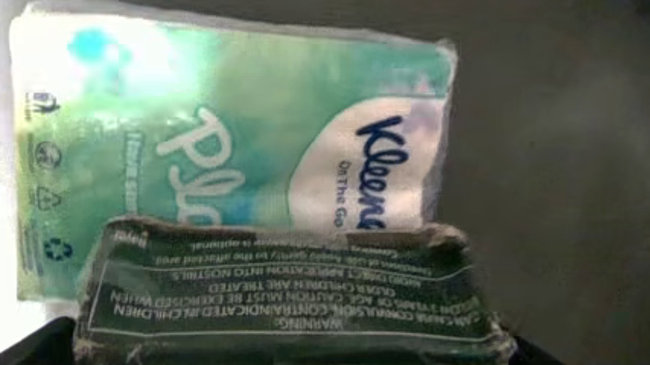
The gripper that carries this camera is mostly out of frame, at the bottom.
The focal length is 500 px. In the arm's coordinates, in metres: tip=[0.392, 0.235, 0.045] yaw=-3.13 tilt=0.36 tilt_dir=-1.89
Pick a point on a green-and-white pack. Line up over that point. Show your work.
Green-and-white pack: pixel (201, 120)
Going straight down, the gripper lands at: (264, 347)
Error right in the image ~ -0.011 m
Error up in the image ~ 0.044 m
Image right, in the arm's axes = (cos(yaw), sin(yaw)) = (cos(-3.13), sin(-3.13)) = (-1.000, -0.012)
Image up, in the arm's axes = (-sin(yaw), cos(yaw)) = (0.012, -1.000)
Move = error right * image right + error up * image up = -0.011 * (-1.000, -0.012) + 0.044 * (0.012, -1.000) = (0.012, -0.044) m
New position = tip + move = (0.392, 0.235) + (0.012, -0.044) = (0.404, 0.191) m
Length of the move = sqrt(0.012**2 + (-0.044)**2) = 0.046 m
Lined up to begin with (within 0.02 m)? 0.046 >= 0.02, so no
